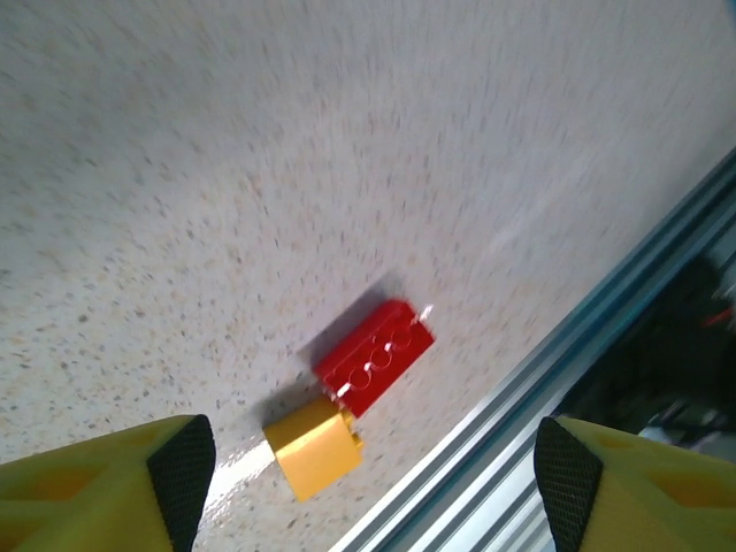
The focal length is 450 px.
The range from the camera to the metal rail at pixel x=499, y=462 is 31 centimetres.
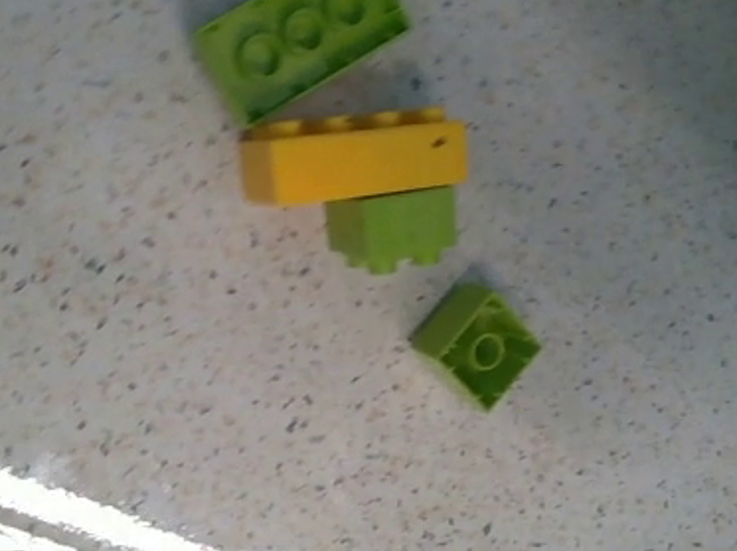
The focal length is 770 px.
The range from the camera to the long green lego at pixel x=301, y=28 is 24 centimetres.
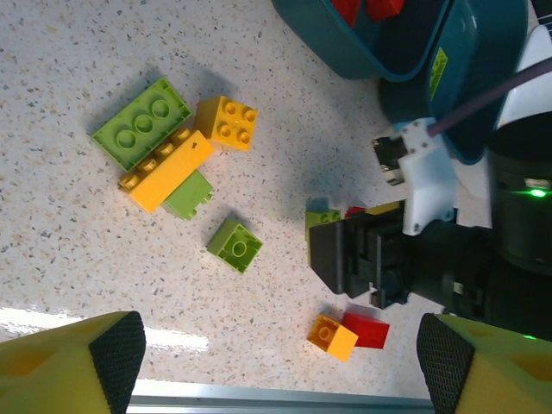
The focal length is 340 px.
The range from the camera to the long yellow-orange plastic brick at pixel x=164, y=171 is 22 centimetres.
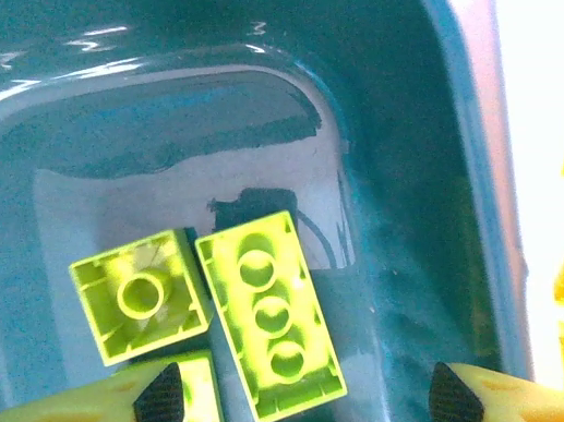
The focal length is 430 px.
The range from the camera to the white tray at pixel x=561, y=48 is 16 centimetres.
